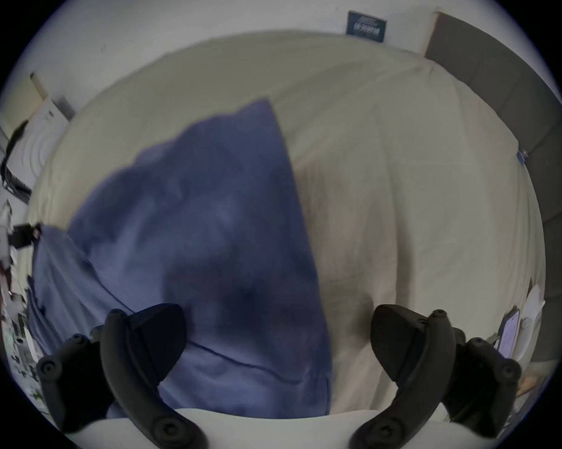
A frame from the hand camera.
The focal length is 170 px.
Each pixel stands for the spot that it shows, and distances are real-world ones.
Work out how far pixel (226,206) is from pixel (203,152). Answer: Estimated: 5.2 centimetres.
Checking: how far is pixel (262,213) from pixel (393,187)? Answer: They're about 9.4 centimetres apart.
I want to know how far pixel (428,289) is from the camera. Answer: The depth is 8.6 centimetres.
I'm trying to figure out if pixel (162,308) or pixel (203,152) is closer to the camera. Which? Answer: Pixel (162,308) is nearer the lens.
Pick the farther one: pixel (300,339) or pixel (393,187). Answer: Farther: pixel (393,187)
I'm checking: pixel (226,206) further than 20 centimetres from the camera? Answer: no
